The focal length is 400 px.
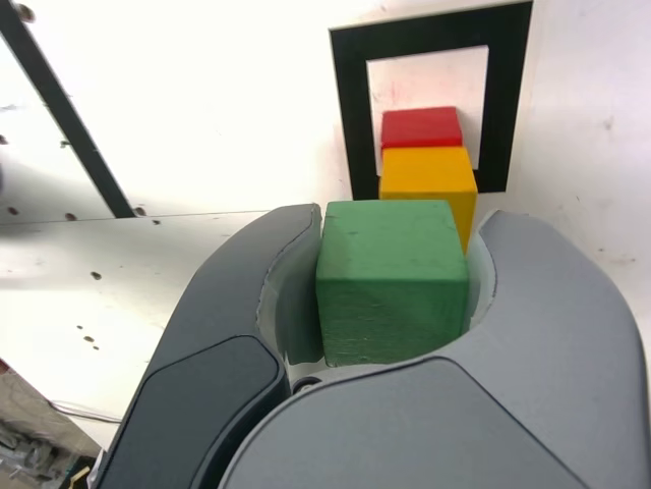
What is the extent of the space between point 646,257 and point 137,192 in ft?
1.171

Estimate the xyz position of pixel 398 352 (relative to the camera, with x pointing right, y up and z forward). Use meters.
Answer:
(0.021, -0.030, 0.112)

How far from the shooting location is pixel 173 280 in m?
0.350

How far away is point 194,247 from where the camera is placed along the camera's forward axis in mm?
319

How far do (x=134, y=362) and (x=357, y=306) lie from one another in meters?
0.432

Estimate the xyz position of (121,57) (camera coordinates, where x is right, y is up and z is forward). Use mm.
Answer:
(-116, 108, 228)

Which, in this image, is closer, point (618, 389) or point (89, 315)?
point (618, 389)

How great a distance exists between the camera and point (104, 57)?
0.229m

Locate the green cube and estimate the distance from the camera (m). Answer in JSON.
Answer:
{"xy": [393, 281], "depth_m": 0.099}

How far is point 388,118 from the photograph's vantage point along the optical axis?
0.218m

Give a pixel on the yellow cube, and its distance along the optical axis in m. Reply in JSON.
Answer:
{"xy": [428, 173], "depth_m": 0.174}

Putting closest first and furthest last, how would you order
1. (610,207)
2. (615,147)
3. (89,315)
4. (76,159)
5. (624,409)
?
(624,409) → (615,147) → (610,207) → (76,159) → (89,315)

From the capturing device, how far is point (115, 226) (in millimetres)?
317

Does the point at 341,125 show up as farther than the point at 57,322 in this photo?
No

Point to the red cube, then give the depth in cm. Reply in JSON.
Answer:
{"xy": [420, 128], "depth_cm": 20.3}

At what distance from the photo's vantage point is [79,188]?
0.973 feet

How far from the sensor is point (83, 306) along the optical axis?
0.395 meters

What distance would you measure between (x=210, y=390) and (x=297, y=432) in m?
0.019

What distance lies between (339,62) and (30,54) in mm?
185

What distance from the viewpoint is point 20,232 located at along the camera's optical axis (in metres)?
0.338
